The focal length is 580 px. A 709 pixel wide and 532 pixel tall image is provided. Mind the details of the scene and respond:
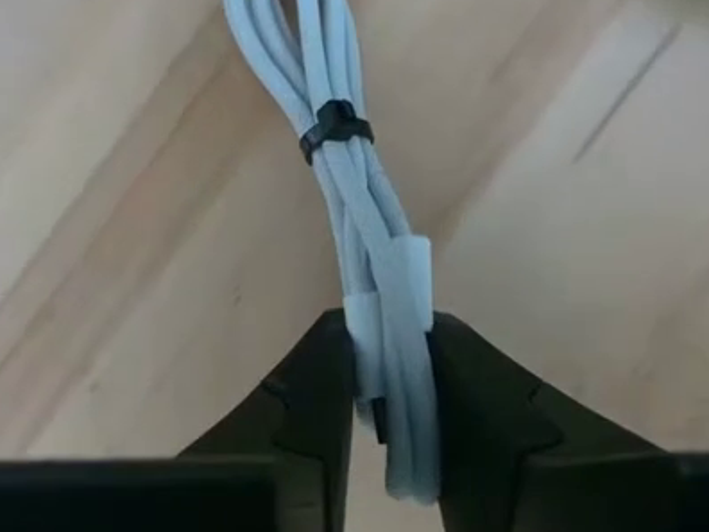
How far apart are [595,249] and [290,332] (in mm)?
61

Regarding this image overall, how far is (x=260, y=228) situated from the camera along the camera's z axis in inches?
4.66

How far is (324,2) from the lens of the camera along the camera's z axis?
10.0 cm

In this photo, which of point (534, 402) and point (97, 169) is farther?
point (97, 169)

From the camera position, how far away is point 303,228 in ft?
0.386

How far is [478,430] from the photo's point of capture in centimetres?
7.2

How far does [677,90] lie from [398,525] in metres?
0.100

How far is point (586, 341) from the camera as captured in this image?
0.366ft

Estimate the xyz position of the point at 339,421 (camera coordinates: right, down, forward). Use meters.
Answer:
(-0.002, 0.019, 0.071)

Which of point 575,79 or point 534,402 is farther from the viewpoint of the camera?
point 575,79

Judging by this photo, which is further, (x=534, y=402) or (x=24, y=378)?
(x=24, y=378)

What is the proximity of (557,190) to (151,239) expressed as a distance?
3.25 inches

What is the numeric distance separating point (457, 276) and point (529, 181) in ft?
0.077

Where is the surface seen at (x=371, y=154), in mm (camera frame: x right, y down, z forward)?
(3, -18, 94)

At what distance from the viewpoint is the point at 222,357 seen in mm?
118

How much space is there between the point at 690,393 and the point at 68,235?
0.127 m

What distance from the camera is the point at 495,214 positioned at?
0.376 feet

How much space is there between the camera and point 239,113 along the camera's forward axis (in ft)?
0.395

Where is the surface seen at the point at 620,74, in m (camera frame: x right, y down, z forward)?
(0.052, -0.038, 0.114)

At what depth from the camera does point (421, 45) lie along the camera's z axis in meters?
0.118

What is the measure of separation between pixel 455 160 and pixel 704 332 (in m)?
0.056
